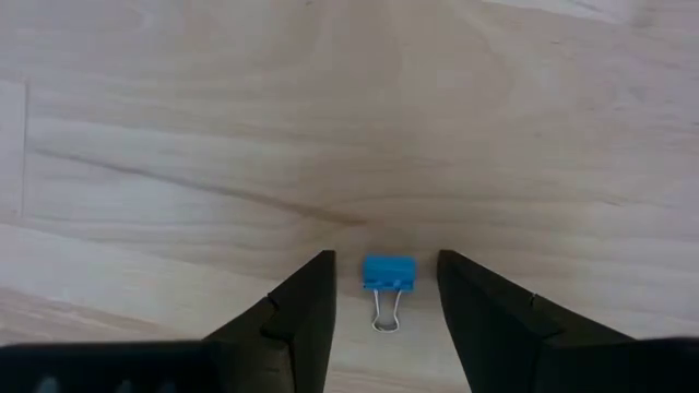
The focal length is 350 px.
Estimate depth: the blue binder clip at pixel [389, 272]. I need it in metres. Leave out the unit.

0.098

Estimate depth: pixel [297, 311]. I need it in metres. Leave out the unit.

0.068

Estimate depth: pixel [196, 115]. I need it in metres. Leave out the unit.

0.097

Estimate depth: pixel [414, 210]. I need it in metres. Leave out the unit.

0.099

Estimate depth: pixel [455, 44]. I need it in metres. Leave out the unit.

0.092

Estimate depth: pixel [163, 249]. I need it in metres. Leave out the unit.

0.104

